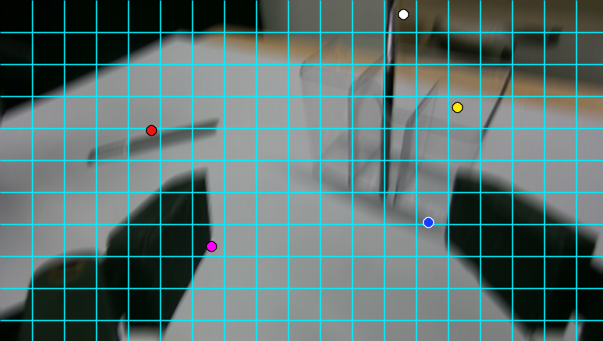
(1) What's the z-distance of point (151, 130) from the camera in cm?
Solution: approx. 37.6 centimeters
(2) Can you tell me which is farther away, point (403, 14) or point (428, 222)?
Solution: point (403, 14)
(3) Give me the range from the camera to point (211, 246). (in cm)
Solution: approx. 24.2 centimeters
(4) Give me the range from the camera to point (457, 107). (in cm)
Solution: approx. 22.6 centimeters
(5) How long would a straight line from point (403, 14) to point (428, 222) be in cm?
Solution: approx. 136.9 centimeters
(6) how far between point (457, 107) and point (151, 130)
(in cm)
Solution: approx. 33.3 centimeters
